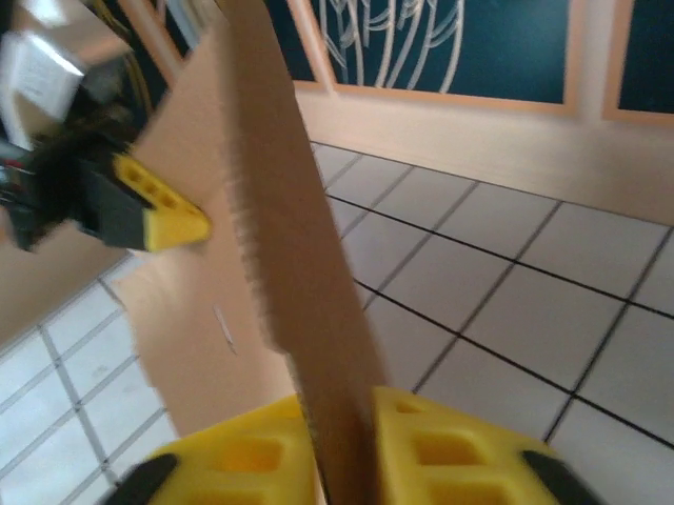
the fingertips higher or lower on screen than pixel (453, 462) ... higher
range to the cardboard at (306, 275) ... 8 cm
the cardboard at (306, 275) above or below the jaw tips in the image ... above
